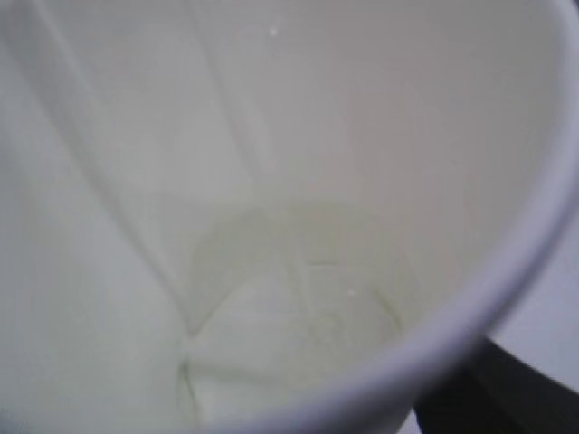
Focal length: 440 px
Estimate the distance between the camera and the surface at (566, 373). around 259 mm
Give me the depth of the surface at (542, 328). around 280 mm
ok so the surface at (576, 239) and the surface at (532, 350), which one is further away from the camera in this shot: the surface at (576, 239)
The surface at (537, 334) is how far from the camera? around 277 mm
